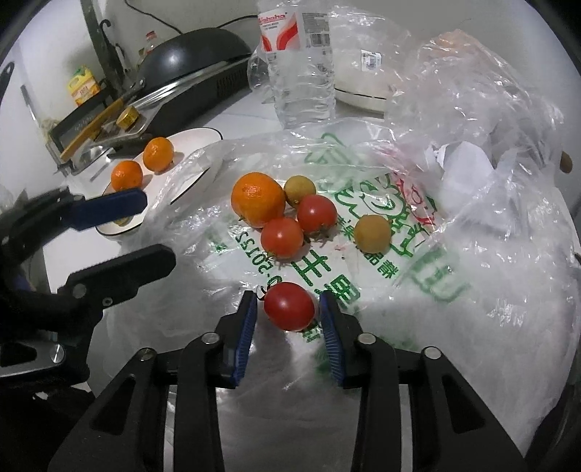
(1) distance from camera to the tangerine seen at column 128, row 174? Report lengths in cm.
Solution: 20.9cm
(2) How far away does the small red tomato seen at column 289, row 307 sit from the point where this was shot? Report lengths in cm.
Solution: 10.7cm
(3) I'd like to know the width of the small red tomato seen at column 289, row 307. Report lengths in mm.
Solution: 24mm
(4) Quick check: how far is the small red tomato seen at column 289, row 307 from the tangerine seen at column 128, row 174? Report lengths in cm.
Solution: 24.2cm
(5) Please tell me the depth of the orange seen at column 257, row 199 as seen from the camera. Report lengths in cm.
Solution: 14.5cm
